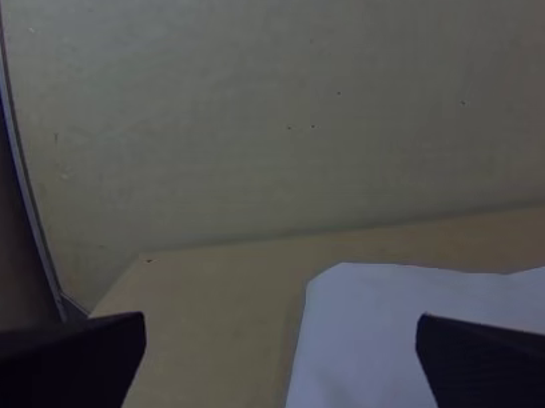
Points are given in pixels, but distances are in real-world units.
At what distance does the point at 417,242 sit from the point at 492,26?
0.290 m

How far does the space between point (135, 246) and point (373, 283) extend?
38.9cm

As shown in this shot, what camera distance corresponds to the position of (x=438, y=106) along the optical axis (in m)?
0.534

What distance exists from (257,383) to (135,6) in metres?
0.467

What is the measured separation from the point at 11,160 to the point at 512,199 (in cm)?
70.9

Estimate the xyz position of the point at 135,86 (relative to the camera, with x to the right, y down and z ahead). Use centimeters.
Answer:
(-17.5, -15.1, 55.9)

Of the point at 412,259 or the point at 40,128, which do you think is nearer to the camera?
the point at 412,259

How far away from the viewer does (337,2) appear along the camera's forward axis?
1.671 ft

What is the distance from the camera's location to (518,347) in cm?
6.5

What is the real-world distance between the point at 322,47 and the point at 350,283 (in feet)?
1.003

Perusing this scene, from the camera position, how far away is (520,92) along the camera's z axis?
0.516m

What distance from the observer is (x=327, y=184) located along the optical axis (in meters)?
0.576

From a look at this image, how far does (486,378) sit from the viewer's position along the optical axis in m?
0.072

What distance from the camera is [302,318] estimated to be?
1.125 feet

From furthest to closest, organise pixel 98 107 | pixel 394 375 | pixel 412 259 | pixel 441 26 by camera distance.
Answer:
pixel 98 107 > pixel 441 26 > pixel 412 259 > pixel 394 375

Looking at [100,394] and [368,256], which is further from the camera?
[368,256]

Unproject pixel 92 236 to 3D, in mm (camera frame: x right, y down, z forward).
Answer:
(-258, 47, 630)

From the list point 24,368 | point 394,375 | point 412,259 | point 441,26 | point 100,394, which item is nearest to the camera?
point 24,368

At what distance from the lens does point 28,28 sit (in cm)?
54.2

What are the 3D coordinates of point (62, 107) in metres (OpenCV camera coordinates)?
(-0.286, -0.132, 0.574)

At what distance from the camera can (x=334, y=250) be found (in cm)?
48.2

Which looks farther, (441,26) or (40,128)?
(40,128)

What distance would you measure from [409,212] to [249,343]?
0.319m
